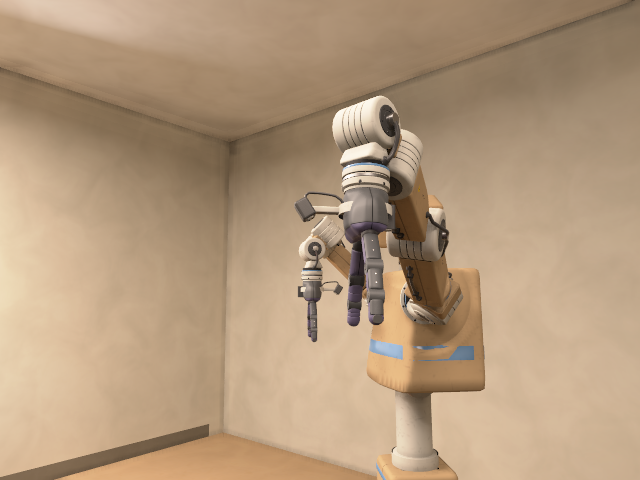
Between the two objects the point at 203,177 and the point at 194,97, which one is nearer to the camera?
the point at 194,97

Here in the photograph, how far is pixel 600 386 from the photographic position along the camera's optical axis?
2.617 meters

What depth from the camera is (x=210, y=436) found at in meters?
4.542

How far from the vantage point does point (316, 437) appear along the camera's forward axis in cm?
390.2

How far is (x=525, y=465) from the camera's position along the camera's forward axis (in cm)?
283.0

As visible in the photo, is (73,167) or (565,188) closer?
(565,188)

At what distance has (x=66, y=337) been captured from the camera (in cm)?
361.9

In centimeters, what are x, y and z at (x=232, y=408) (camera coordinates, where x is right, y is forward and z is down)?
(-89.0, 462.8, 171.4)

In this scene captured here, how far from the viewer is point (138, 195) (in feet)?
13.759

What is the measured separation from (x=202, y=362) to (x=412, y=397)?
372.2 cm

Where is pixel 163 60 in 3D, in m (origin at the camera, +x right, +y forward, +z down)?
(-1.151, 3.345, -1.320)

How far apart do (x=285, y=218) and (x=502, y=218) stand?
6.744 ft

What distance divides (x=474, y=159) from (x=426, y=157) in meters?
0.381

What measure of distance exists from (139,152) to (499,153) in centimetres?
312.8

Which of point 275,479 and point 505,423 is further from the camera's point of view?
point 275,479

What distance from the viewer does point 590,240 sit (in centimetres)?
272.0

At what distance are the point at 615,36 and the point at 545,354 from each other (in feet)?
6.475

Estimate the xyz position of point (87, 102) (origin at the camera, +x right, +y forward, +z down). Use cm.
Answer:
(-199.8, 390.9, -118.2)

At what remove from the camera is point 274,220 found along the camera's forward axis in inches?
176.98

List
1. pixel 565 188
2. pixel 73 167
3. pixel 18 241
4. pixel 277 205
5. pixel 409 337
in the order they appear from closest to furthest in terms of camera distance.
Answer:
pixel 409 337, pixel 565 188, pixel 18 241, pixel 73 167, pixel 277 205

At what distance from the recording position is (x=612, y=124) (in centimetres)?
270.4

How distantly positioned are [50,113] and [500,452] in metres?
4.174

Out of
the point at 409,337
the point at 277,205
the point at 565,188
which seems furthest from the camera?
the point at 277,205
